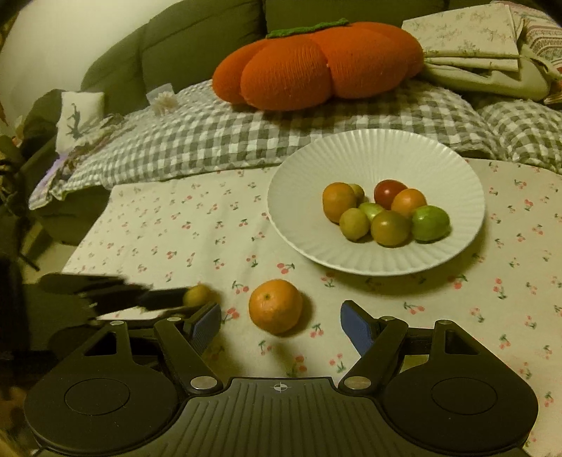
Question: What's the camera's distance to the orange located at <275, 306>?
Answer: Around 18.7 cm

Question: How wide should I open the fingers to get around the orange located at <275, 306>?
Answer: Around 4.2 cm

